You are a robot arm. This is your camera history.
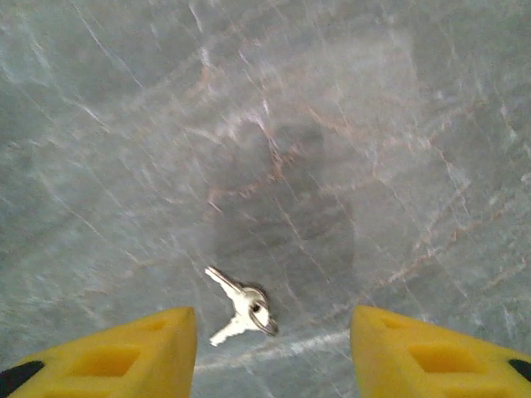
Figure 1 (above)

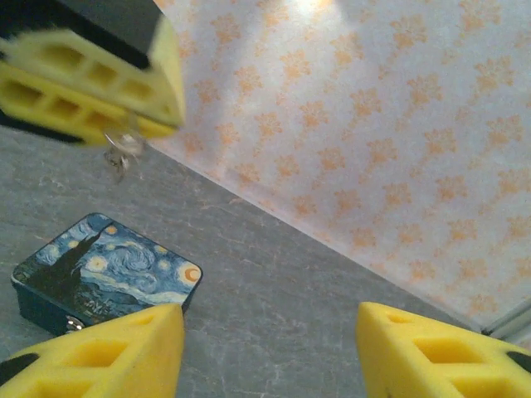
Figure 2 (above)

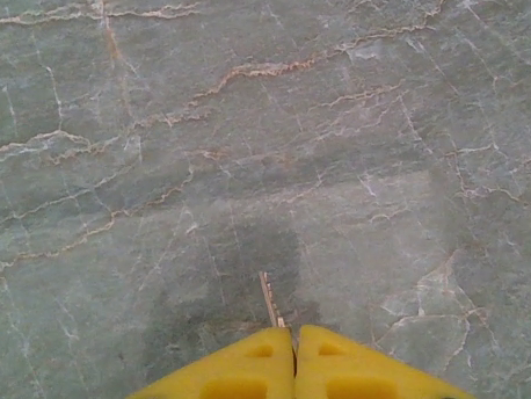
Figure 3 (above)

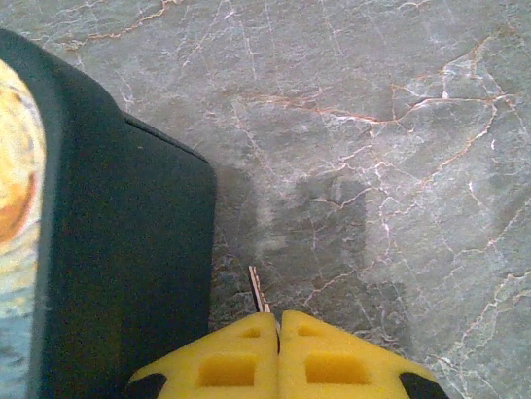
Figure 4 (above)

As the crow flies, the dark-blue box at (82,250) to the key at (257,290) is 6.8cm.
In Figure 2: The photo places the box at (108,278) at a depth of 37.2cm.
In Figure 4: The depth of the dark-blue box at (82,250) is 5.5cm.
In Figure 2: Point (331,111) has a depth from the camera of 59.7cm.
